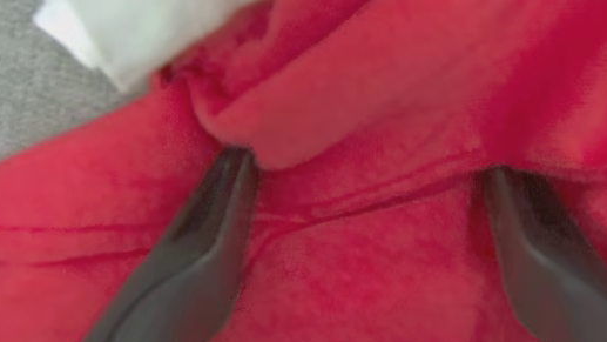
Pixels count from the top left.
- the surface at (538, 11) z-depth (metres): 0.08
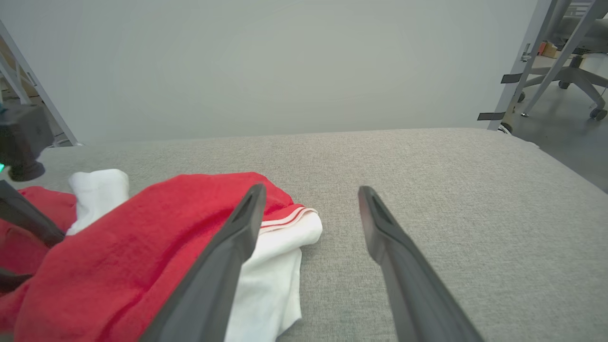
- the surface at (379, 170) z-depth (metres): 0.28
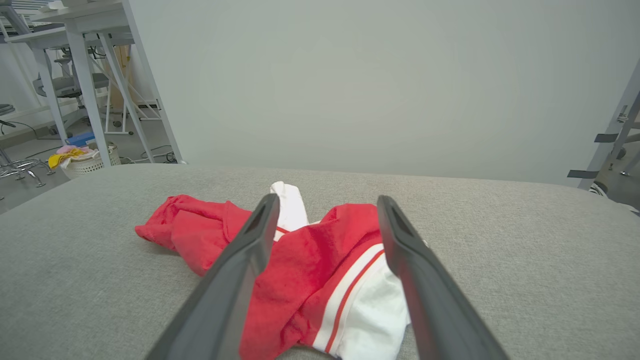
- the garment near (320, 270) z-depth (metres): 0.21
